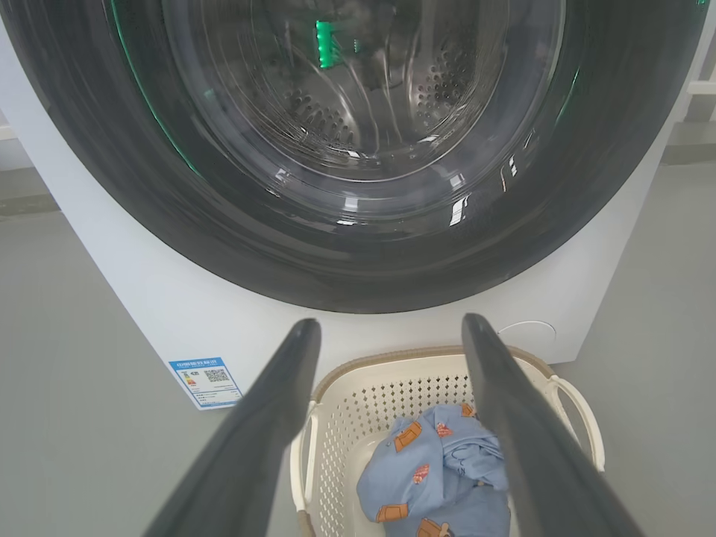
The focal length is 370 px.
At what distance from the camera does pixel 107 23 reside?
24.2 cm

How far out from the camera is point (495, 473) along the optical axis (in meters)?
0.342

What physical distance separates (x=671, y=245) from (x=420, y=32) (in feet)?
2.527

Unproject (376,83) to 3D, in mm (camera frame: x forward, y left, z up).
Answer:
(322, -16, 164)

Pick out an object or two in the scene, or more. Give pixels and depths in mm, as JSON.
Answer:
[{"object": "washing machine door", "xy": [111, 148], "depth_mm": 280}]

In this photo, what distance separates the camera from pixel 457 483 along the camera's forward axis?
0.349m

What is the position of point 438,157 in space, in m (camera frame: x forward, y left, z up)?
(0.352, -0.079, 0.108)

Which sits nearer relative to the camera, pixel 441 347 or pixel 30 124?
pixel 30 124

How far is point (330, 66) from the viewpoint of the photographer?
1.030 feet

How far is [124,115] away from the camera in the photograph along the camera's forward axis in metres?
0.272

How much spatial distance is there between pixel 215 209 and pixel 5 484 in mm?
503

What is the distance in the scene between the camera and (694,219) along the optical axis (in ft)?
2.563

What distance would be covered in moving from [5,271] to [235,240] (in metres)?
0.906

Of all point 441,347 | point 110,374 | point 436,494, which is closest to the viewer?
point 436,494

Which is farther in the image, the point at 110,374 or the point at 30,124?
the point at 110,374

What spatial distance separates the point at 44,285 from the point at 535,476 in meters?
1.049

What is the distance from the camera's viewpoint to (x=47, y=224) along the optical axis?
1071mm

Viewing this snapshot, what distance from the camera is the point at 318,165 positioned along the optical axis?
13.86 inches
